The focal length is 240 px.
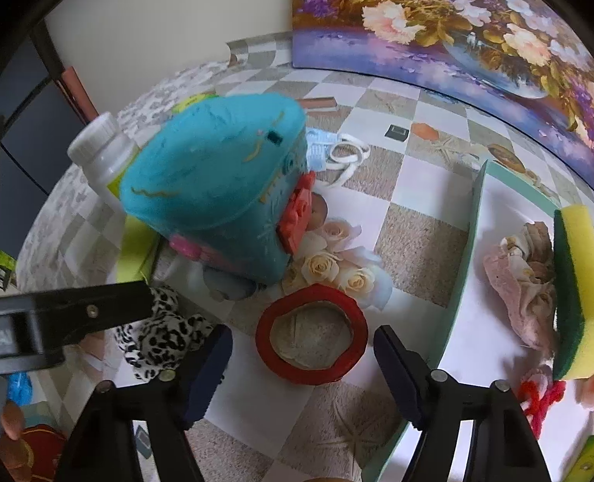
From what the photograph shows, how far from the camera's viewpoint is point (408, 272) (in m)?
0.134

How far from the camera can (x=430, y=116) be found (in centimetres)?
21.2

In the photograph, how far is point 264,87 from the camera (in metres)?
0.291

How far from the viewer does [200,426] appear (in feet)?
0.336

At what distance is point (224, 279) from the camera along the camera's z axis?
0.150 metres

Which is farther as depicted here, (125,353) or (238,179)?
(125,353)

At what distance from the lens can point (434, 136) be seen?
7.60 inches

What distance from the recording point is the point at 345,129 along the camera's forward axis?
8.28 inches

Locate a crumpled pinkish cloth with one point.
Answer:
(526, 285)

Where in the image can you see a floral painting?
(472, 34)

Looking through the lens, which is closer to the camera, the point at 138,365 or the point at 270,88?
the point at 138,365

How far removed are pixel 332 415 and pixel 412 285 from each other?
0.088 meters

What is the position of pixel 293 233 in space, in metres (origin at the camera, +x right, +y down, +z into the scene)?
(-0.002, -0.004, 0.116)

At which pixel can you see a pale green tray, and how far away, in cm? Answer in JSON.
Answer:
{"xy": [466, 258], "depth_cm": 11.0}

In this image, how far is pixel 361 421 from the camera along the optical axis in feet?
0.315

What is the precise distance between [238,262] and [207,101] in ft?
0.289

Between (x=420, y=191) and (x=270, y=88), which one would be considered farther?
(x=270, y=88)

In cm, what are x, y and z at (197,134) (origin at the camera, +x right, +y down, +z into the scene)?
(-4.2, -4.6, 8.8)

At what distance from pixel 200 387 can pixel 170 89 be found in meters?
0.577

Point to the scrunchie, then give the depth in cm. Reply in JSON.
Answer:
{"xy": [158, 340], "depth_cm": 9.5}

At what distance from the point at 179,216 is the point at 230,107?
57mm

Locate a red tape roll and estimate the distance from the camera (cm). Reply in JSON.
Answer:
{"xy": [313, 334], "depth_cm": 12.5}
